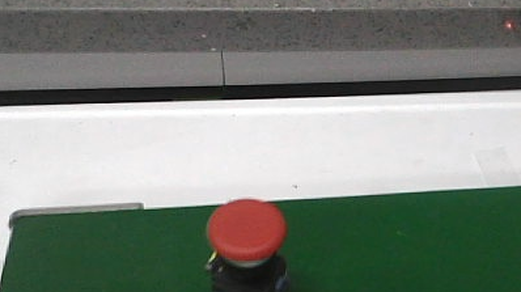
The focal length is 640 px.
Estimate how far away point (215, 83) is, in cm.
57.9
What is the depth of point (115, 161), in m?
0.523
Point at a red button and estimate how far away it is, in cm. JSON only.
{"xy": [246, 229], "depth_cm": 32.7}
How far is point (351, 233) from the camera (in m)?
0.412
